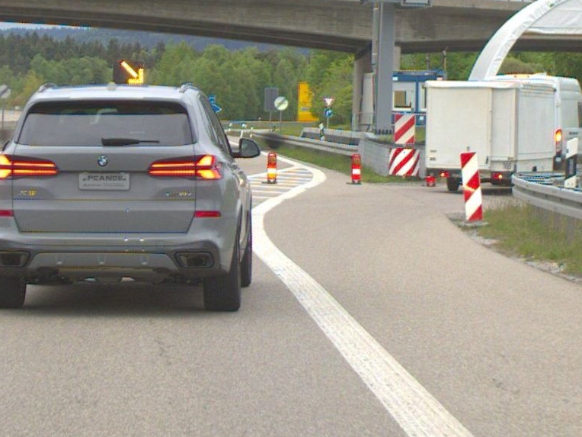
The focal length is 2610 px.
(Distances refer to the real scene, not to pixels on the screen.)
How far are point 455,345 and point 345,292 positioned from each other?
5.21 meters

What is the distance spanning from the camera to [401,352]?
56.7ft

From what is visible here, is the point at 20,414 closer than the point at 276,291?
Yes

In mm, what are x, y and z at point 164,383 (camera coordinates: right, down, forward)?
(-733, 944, 15056)

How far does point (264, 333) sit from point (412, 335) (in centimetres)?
105

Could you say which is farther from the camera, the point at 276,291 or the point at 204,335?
the point at 276,291

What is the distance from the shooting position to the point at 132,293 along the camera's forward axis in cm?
1938

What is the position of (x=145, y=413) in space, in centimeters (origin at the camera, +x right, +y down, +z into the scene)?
(-75, 100, 1346)

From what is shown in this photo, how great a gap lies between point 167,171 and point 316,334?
1597 millimetres

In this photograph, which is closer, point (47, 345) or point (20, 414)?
point (20, 414)

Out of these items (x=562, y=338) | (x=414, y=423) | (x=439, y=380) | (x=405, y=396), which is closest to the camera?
(x=414, y=423)

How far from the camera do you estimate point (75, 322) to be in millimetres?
19413

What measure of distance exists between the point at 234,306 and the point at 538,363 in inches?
140

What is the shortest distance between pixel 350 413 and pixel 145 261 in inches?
211

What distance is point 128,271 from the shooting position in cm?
1885

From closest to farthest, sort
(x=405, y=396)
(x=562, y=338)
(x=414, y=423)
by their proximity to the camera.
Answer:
(x=414, y=423)
(x=405, y=396)
(x=562, y=338)

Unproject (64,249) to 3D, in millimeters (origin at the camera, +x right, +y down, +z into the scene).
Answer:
(-1642, 222, 18867)

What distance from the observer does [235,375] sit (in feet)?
51.2

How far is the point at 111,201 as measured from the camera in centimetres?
1890

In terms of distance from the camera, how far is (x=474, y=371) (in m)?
16.0

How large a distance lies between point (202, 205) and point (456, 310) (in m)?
2.97

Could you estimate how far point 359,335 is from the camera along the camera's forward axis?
60.8 ft

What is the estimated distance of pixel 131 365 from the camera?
16.1 metres
